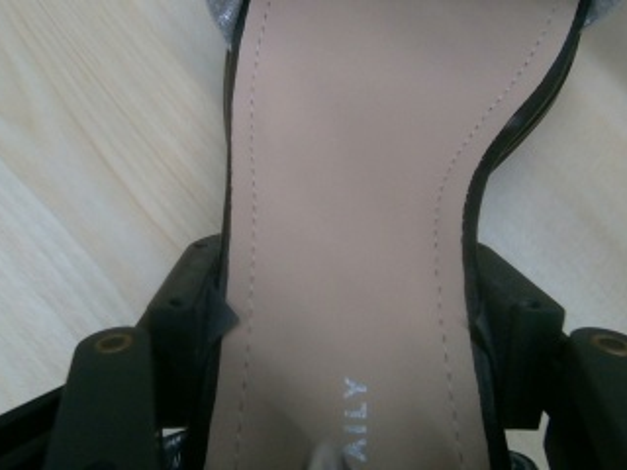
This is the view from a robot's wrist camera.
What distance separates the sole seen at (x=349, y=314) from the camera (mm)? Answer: About 85 mm.
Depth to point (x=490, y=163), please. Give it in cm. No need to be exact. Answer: I'd say 9 cm.
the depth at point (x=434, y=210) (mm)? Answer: Looks like 90 mm.
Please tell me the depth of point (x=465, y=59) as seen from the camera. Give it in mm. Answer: Its depth is about 102 mm.
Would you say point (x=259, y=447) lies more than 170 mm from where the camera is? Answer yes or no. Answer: No
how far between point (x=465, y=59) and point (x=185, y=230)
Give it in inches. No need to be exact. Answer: About 3 in.
